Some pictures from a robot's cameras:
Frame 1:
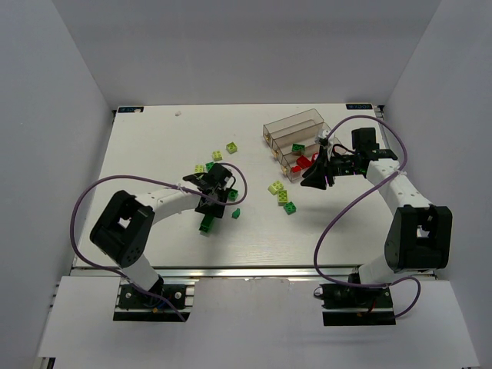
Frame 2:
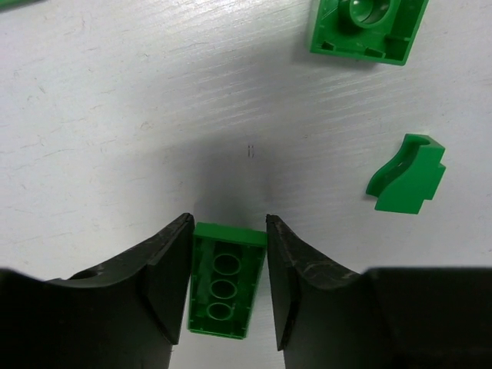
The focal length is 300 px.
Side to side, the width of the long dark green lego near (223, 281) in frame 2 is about 31mm.
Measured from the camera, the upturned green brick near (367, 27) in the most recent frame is 94mm away.
